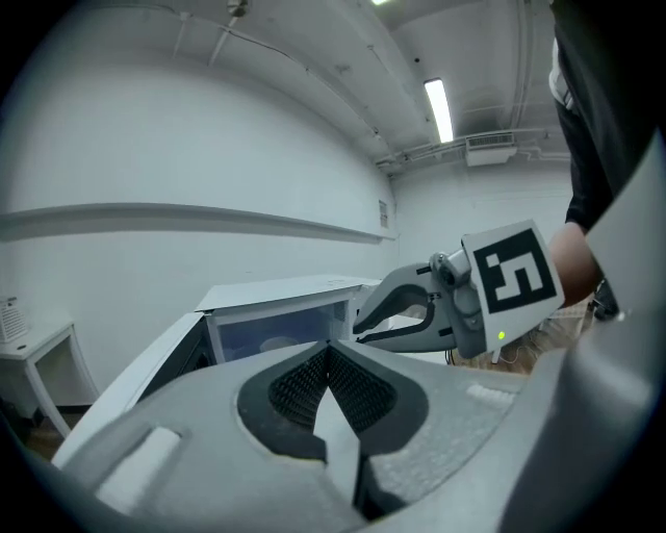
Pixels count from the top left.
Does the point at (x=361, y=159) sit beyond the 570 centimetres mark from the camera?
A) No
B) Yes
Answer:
A)
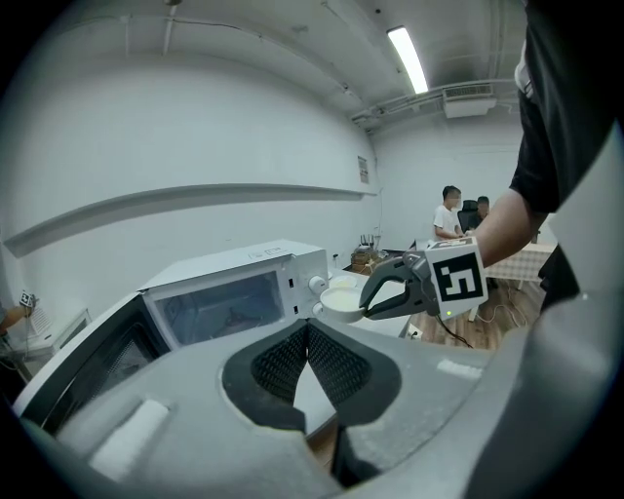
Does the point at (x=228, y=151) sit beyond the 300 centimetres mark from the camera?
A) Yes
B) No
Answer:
B)
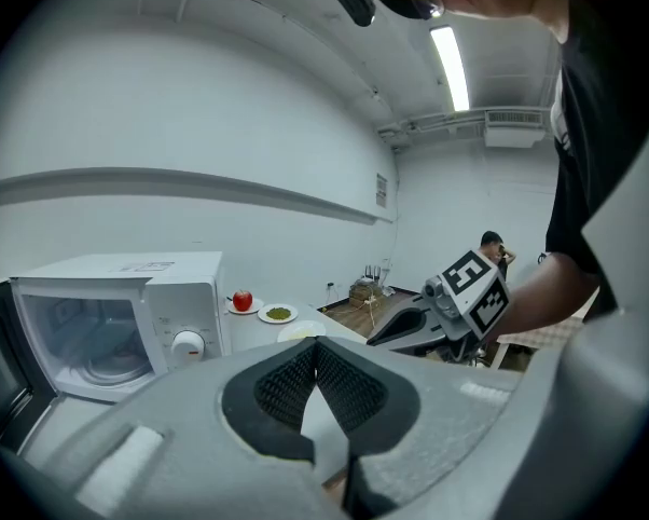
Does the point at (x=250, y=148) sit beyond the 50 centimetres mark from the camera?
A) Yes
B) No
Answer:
A)
